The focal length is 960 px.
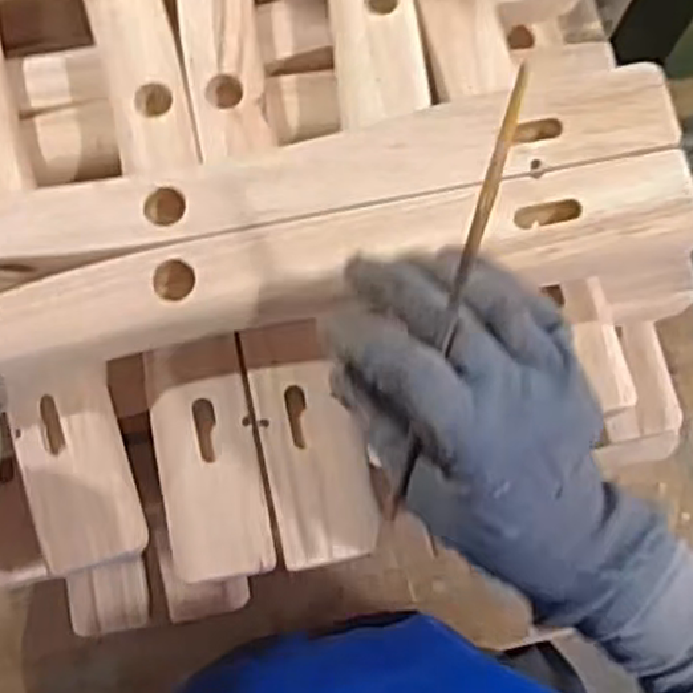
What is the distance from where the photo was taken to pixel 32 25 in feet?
1.839

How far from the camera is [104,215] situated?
0.409m

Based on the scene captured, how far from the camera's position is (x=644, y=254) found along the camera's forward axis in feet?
1.380

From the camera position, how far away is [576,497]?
13.87 inches

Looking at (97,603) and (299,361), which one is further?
(97,603)

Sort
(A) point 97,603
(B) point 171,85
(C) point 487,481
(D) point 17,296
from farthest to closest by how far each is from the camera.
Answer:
1. (A) point 97,603
2. (B) point 171,85
3. (D) point 17,296
4. (C) point 487,481

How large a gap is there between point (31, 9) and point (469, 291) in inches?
13.99

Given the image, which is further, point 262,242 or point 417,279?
point 262,242

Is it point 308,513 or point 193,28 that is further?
point 193,28

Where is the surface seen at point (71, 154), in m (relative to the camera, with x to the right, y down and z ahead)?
(-0.140, -0.097, 0.479)

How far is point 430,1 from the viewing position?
47.0 centimetres

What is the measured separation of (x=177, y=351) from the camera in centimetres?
42.9

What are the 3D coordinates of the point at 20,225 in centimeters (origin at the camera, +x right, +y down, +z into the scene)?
(-14.1, -5.2, 40.4)

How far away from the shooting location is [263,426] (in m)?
0.420

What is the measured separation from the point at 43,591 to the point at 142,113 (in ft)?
1.000

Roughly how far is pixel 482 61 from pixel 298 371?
0.175 m

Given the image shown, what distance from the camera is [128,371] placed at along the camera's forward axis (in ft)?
1.464

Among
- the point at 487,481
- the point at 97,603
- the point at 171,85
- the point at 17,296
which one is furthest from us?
the point at 97,603

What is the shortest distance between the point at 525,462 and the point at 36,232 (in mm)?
223

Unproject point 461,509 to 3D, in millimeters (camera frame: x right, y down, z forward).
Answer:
(41, 59, 350)

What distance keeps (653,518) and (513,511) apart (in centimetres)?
6.6

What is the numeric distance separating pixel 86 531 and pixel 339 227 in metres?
0.171

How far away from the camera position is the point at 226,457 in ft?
1.364
